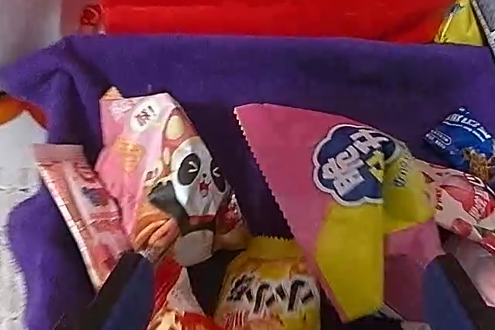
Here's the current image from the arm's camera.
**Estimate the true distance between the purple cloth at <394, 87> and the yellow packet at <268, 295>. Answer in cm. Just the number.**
17.6

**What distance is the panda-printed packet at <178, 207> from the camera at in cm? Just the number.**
18.0

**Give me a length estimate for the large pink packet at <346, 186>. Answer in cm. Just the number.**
9.8

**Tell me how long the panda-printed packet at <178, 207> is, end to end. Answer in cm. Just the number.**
7.9

